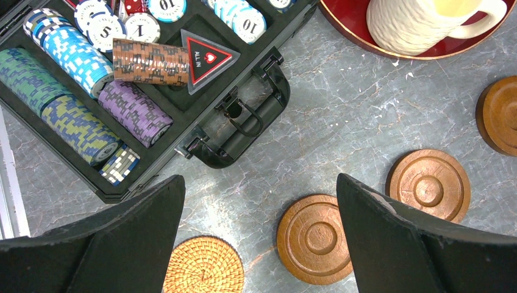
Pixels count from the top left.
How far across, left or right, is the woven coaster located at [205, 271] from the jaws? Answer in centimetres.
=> Left 6.6 cm.
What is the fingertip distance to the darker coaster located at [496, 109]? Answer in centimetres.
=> Around 38.0 cm.
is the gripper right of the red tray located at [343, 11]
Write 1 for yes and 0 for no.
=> 0
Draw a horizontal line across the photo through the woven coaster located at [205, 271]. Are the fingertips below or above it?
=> Above.
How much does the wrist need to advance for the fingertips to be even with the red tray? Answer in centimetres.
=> Around 27.9 cm.
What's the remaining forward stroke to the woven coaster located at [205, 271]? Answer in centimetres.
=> Around 0.5 cm.
